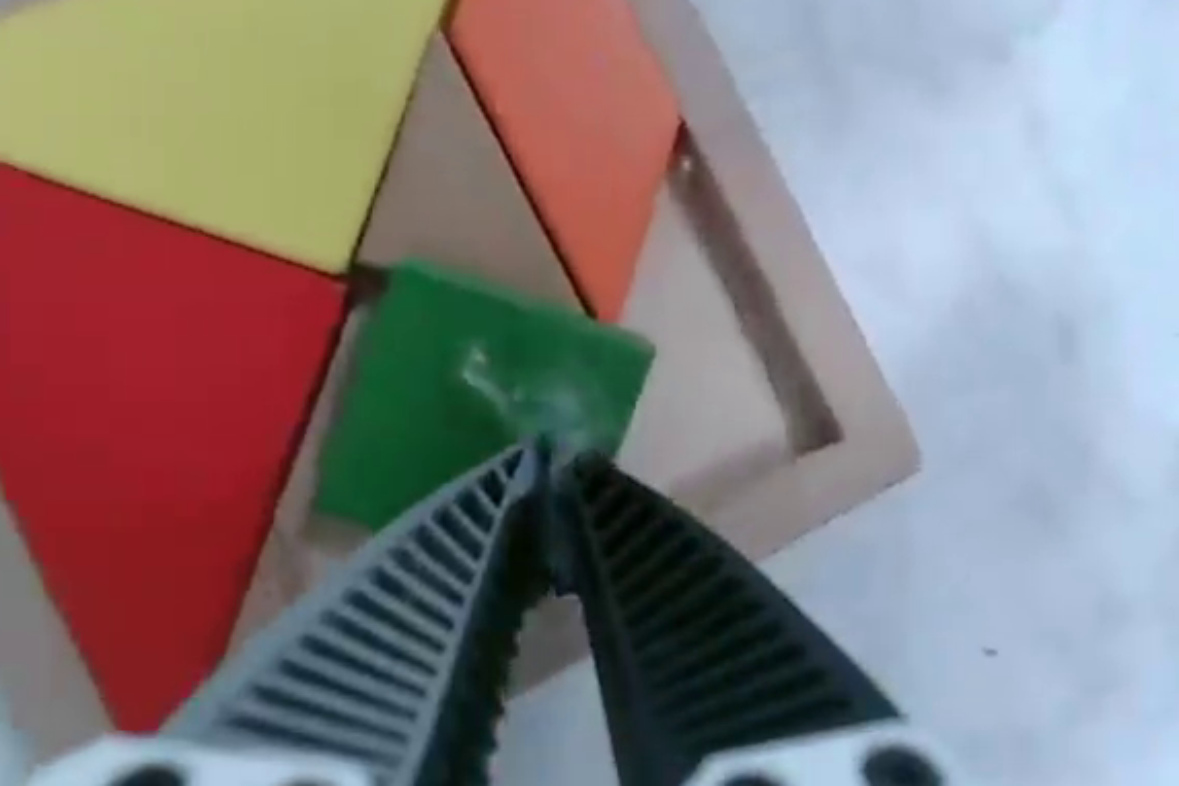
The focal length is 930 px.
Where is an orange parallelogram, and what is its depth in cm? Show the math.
Pixel: (564, 79)
Edge pixels: (485, 117), (641, 37)
Span in the image = sqrt((641 - 485)**2 + (117 - 37)**2) = 175 px
True span ~ 2.5 cm
Depth = focal length * true span / span in the image = 930 * 2.5 / 175 = 13.3 cm
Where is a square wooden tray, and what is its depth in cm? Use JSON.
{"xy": [768, 326], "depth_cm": 13.5}
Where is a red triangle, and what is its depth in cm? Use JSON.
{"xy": [120, 406], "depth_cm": 11.7}
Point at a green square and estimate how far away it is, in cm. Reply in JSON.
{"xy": [470, 396], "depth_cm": 12.2}
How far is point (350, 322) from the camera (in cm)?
12.5
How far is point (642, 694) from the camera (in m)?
0.086
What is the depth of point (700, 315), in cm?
13.6
